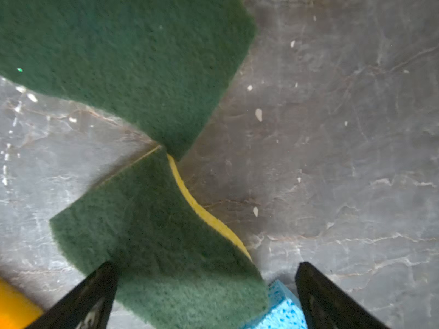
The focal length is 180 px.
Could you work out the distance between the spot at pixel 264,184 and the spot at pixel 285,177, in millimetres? 14
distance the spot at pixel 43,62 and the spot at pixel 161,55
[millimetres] 47
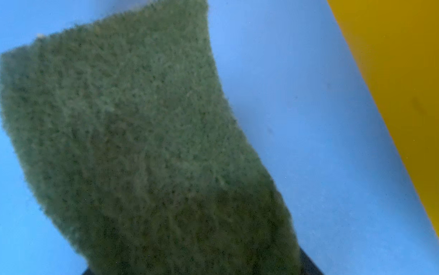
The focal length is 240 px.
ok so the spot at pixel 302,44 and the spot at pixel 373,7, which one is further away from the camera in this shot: spot at pixel 302,44
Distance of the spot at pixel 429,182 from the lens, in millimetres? 101
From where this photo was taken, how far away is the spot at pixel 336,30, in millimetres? 116
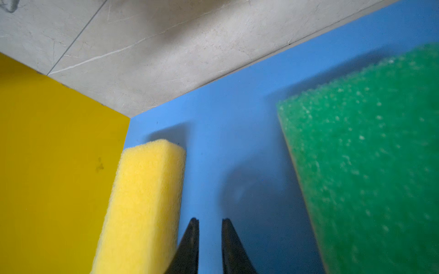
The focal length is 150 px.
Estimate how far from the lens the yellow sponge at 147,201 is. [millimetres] 120
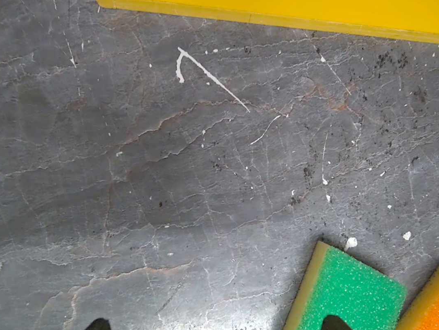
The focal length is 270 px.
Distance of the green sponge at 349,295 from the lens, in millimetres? 193
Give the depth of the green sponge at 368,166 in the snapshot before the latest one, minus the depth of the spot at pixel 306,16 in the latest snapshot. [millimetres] -160
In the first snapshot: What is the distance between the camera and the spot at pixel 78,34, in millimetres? 68
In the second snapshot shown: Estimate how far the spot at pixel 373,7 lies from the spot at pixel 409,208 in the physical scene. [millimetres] 78
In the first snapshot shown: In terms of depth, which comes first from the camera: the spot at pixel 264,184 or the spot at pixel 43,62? spot at pixel 43,62
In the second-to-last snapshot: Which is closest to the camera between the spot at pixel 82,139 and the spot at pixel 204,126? spot at pixel 204,126
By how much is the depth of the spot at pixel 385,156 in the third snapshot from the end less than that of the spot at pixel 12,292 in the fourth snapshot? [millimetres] 65
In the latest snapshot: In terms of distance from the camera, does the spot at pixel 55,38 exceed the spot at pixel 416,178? No.
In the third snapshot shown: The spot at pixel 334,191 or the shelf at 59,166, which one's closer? spot at pixel 334,191
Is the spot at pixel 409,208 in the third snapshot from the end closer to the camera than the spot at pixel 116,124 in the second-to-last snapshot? Yes.
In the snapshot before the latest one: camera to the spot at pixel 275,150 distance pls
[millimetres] 107
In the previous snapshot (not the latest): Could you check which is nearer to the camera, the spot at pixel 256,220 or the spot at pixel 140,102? spot at pixel 256,220
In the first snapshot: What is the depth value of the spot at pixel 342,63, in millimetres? 109
